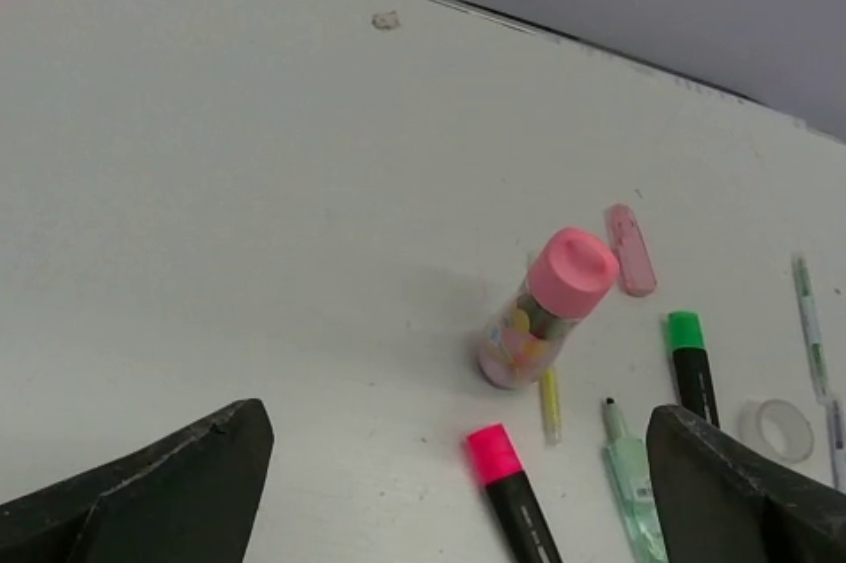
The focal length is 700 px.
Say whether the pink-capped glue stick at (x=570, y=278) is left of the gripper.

no

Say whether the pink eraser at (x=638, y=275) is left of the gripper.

no

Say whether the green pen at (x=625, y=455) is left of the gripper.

no

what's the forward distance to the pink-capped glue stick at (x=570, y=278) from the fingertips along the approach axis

0.173 meters

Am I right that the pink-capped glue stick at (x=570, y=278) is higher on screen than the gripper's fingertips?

yes

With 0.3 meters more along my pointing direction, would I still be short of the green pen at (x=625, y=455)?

no

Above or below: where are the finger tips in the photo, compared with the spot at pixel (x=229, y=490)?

above

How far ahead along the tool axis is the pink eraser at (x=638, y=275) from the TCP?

0.298 meters

